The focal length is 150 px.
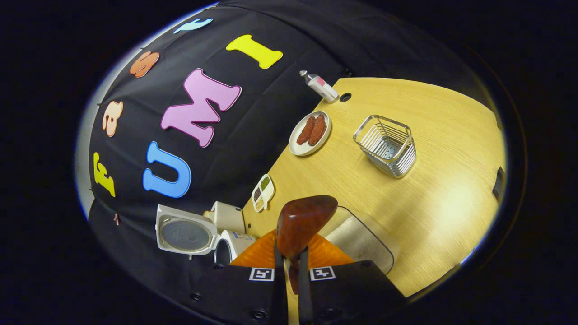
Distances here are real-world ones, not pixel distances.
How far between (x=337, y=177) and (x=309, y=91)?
60.2 cm

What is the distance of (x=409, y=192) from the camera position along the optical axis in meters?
0.207

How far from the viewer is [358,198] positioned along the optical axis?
0.983 ft

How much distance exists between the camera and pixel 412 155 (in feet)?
0.647

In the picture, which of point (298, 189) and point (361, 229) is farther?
point (298, 189)

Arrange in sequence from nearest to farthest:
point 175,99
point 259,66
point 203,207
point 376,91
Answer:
point 376,91 < point 175,99 < point 259,66 < point 203,207

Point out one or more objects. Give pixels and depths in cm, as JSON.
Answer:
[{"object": "spoon", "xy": [301, 224], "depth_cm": 8.1}]

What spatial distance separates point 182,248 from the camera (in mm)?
353

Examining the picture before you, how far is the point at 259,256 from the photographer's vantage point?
3.26 inches

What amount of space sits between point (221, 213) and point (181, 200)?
28.8 cm

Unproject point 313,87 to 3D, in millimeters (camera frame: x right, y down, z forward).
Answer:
(89, -335, 476)

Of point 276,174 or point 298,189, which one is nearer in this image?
point 298,189

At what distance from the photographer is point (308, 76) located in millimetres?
447

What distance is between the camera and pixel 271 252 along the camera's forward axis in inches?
3.53

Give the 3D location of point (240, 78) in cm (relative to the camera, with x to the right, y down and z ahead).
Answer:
(-23.9, -47.5, 55.5)

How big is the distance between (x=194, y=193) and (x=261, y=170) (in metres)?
0.411

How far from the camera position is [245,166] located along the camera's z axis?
2.432ft

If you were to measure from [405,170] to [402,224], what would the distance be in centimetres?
11.7
